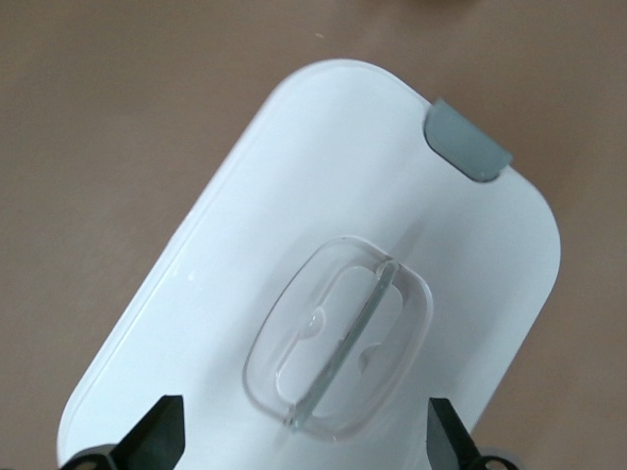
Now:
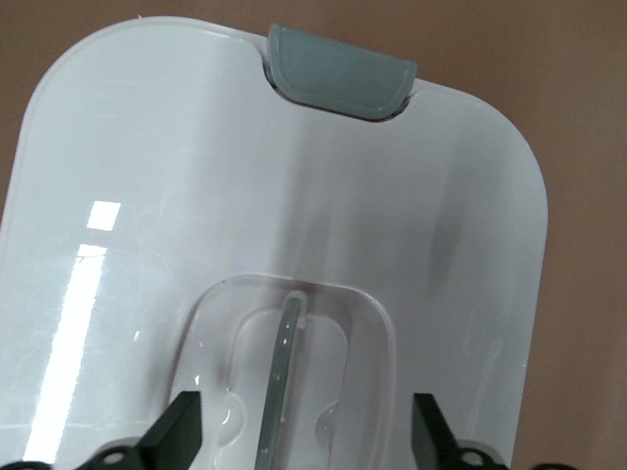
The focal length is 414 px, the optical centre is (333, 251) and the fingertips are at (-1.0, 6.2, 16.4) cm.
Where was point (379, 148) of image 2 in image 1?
[470, 198]
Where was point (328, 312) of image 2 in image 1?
[396, 284]
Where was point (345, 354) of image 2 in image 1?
[397, 316]
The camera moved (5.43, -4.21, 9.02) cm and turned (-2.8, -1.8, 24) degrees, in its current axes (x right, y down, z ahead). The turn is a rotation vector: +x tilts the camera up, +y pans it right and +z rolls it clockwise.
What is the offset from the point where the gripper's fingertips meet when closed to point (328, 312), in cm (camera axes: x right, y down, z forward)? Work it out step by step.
Match in image 1: (396, 284)
Lens distortion: small
Corrected for the turn = (396, 284) rotated by (2.8, 1.8, -24) degrees = (413, 233)
Shift in x = 413 - 328 = 85 px
Pixels from centre = 413 - 333 = 80 px
Depth = (focal length × move right - pixels from centre × move ahead) / shift = (414 × 5.43 - 80 × 9.02) / 85 = (2248.02 - 721.6) / 85 = 1526.42 / 85 = 18.0 cm
Right of the camera = (x - centre x) × depth / focal length = (328 - 333) × 18.0 / 414 = -0.2 cm
Down from the camera = (y - centre y) × depth / focal length = (312 - 251) × 18.0 / 414 = 2.7 cm
Offset = (right, down, depth) - fingertips = (-0.2, 2.7, 18.0) - (-1.0, 6.2, 16.4) = (0.8, -3.5, 1.6) cm
Between the fingers? no
